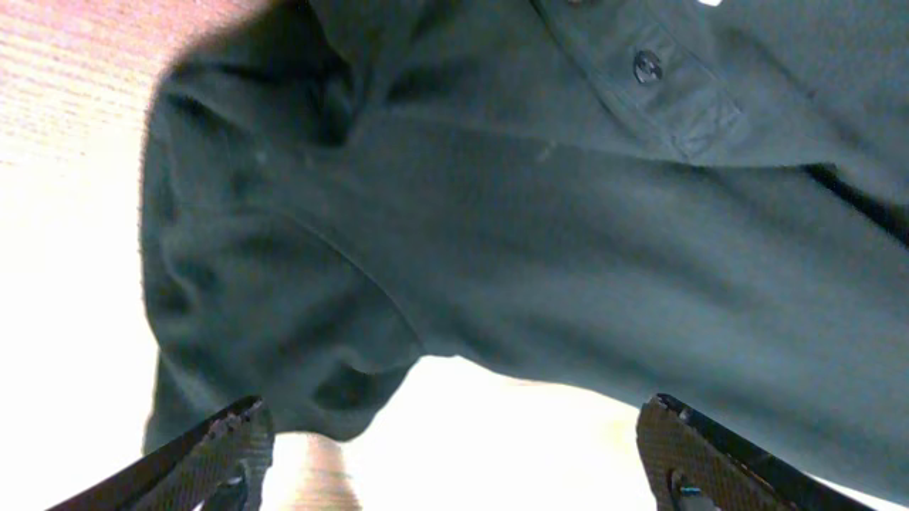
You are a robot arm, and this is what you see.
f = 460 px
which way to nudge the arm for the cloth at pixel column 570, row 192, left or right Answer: Right
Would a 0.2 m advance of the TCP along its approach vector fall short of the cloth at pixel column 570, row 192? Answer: No
